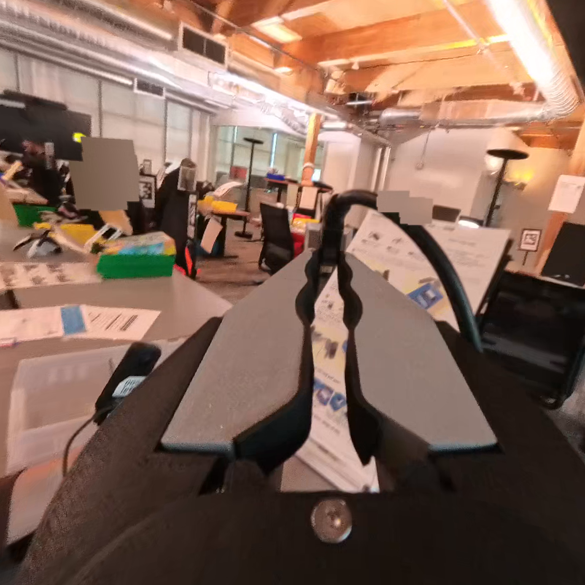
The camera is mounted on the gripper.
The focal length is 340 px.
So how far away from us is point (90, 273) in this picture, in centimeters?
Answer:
147.9cm
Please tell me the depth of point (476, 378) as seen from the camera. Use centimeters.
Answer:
7.3cm
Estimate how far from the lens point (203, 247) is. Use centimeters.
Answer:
484.0cm
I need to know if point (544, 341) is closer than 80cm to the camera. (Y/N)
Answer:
N
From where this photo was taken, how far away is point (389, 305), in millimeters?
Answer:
98mm
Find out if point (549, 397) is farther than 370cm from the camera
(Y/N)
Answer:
N
